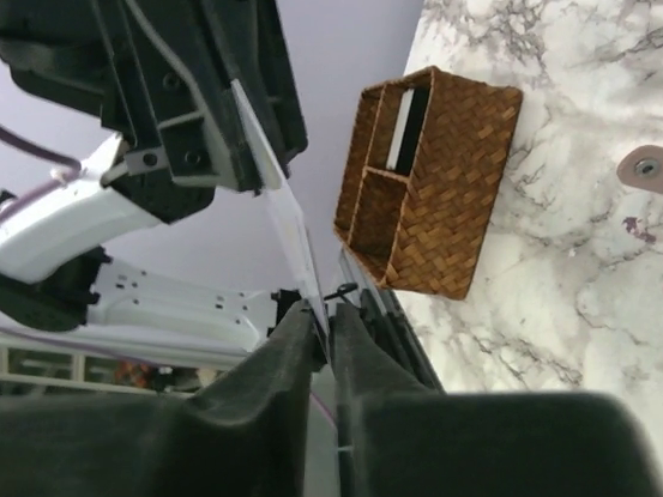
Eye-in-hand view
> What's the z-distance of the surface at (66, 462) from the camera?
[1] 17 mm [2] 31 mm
2
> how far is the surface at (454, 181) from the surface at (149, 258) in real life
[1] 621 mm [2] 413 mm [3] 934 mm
1
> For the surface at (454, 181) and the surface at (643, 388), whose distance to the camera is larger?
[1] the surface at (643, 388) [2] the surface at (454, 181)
2
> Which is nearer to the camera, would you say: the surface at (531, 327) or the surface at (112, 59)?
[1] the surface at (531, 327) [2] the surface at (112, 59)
2
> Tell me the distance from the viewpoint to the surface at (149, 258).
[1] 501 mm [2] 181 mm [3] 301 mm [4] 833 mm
4
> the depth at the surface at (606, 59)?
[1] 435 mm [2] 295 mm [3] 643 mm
2
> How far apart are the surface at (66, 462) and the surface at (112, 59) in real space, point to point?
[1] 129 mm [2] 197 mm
2
